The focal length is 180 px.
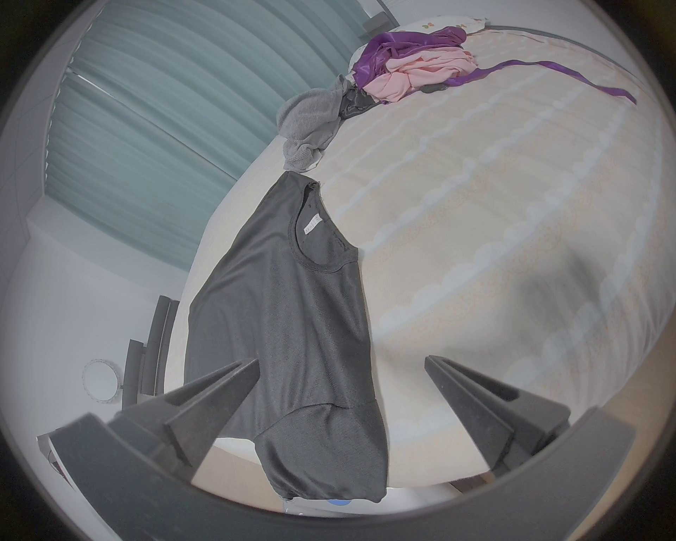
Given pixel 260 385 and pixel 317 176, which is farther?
pixel 317 176

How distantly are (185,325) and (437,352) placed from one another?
822mm

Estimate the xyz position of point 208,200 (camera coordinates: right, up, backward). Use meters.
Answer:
(-1.261, 0.681, -1.488)

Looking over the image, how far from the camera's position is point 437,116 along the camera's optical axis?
0.620 ft

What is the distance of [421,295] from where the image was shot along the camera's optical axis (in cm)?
13.0

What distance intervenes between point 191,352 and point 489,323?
641 mm

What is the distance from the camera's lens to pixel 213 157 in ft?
3.961

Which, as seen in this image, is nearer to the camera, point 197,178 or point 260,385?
point 260,385

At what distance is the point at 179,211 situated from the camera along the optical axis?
1.472m

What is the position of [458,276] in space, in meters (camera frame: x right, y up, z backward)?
(0.088, -0.004, -0.118)

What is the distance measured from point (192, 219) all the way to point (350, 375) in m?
2.229

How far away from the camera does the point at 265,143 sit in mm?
1250

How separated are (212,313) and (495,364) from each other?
19.53 inches

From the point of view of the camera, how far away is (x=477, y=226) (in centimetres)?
12.0

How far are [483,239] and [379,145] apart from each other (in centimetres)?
21.3

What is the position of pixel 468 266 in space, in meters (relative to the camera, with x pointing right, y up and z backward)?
(0.095, 0.003, -0.115)

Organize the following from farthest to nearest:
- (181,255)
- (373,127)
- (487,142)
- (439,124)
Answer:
(181,255)
(373,127)
(439,124)
(487,142)

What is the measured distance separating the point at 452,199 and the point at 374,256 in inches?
3.56

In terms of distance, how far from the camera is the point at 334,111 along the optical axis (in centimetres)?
34.8

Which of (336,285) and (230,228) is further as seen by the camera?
(230,228)

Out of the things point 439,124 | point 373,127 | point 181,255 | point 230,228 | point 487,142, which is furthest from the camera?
point 181,255

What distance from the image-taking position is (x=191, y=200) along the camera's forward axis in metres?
1.431

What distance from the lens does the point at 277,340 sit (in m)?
0.201
